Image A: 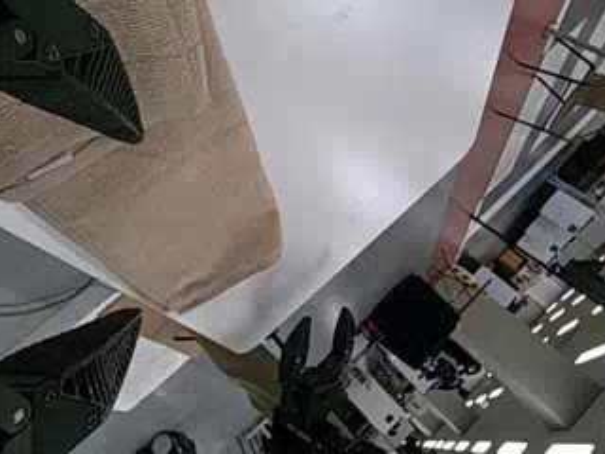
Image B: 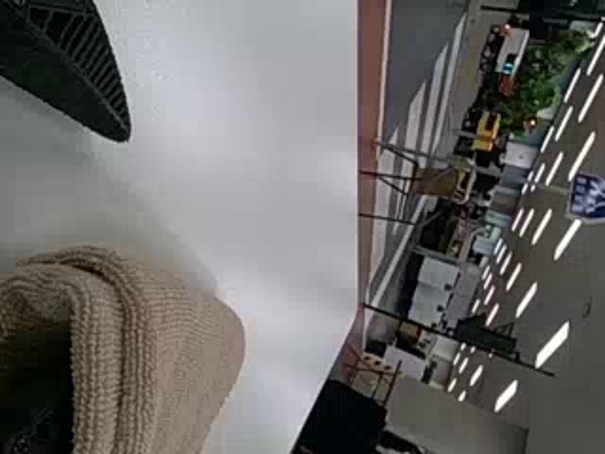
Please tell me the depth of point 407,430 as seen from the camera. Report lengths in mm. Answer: 5523 mm
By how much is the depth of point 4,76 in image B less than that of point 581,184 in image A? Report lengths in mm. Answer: 7381 mm
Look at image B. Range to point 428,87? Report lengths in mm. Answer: 3994 mm
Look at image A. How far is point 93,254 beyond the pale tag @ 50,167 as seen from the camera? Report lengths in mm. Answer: 71 mm
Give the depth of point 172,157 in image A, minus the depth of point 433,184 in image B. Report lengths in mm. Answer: -3116 mm
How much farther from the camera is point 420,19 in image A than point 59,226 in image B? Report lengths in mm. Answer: 268 mm
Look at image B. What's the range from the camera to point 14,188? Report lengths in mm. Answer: 135 mm
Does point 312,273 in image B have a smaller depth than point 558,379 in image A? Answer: Yes
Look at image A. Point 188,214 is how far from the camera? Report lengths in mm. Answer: 364 mm
